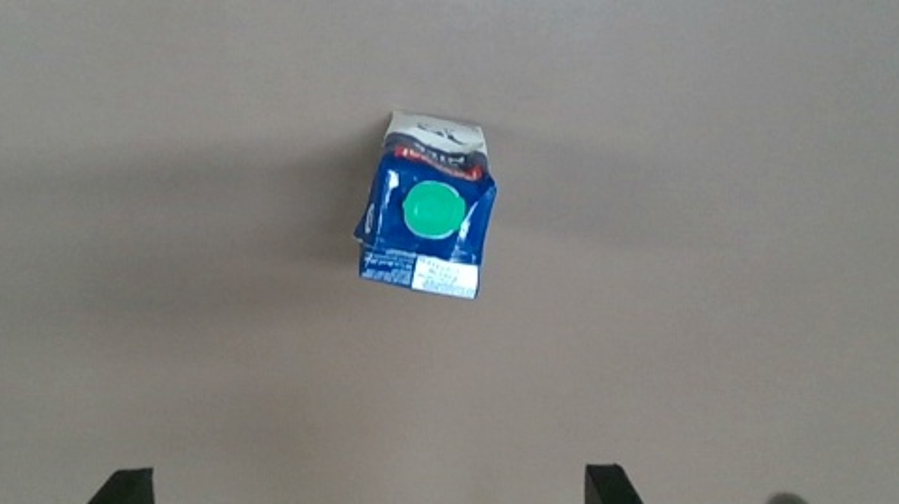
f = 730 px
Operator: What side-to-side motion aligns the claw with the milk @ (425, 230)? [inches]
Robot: 0.7 in to the right
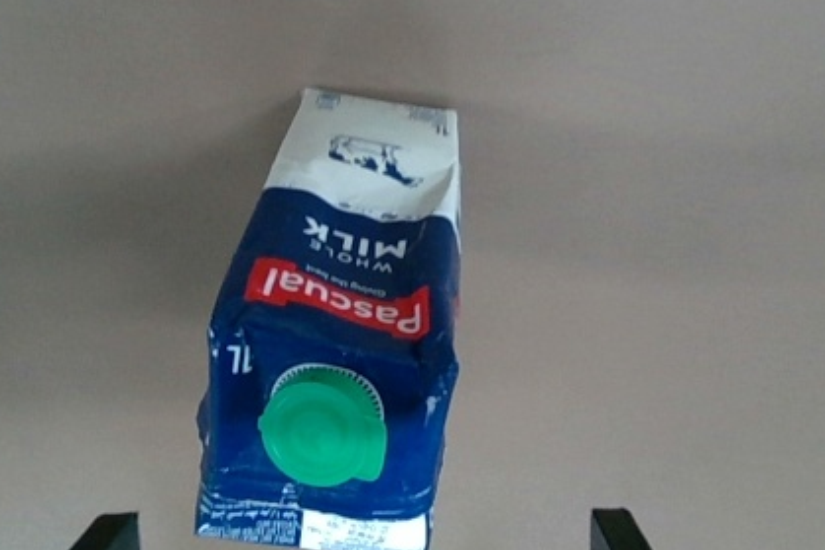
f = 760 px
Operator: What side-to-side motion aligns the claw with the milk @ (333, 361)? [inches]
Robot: 0.5 in to the left
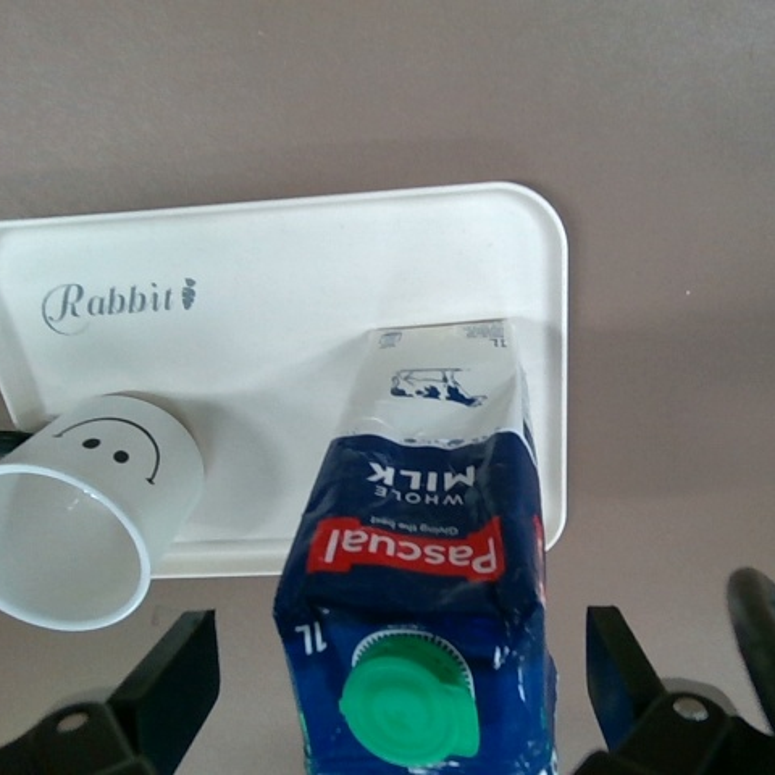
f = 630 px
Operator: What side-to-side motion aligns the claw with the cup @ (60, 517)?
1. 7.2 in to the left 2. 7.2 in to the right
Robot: 1. 7.2 in to the left
